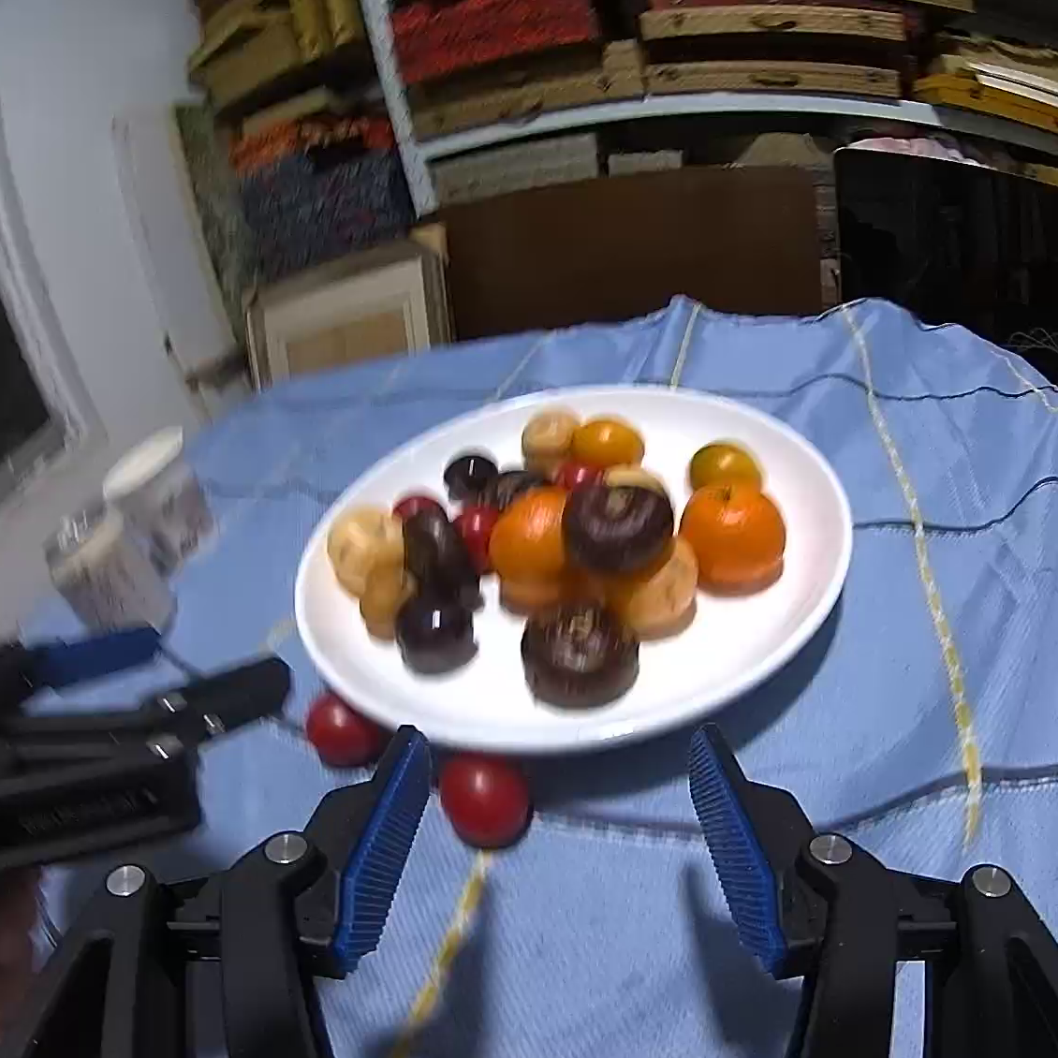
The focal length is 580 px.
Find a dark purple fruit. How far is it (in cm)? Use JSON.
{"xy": [581, 656], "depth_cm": 19.8}
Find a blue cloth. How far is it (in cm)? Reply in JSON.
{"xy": [602, 1024], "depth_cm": 13.0}
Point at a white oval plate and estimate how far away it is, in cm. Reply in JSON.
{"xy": [737, 639], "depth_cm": 21.6}
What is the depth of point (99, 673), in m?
0.170
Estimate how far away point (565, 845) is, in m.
0.176
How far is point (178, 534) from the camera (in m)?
0.343
